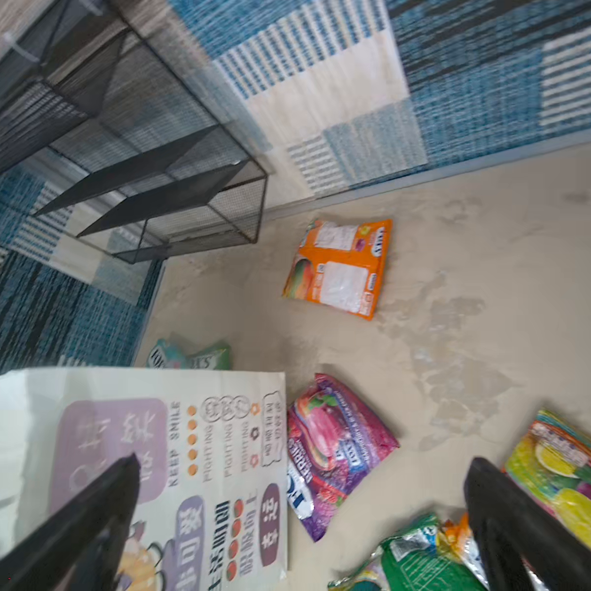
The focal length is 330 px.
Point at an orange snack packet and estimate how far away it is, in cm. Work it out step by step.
Pixel: (335, 276)
Edges: (328, 305), (349, 225)
Apparent span = √((349 − 328)² + (305 − 225)²) = 83 px
Actual span ≈ 11.0 cm
Distance from the camera = focal length × actual span ÷ apparent span = 330 × 11.0 ÷ 83 = 43.7 cm
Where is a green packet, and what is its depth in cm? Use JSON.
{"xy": [410, 563], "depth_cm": 30.4}
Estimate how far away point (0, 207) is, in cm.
58.2
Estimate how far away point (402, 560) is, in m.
0.307
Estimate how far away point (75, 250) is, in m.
0.680
